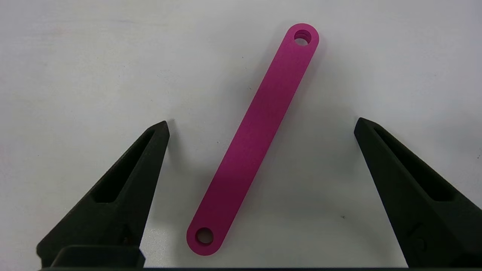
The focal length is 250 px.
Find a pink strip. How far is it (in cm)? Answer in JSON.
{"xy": [241, 161], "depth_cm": 12.0}
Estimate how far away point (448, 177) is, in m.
0.12
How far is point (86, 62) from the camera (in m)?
0.14
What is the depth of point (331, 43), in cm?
13.7
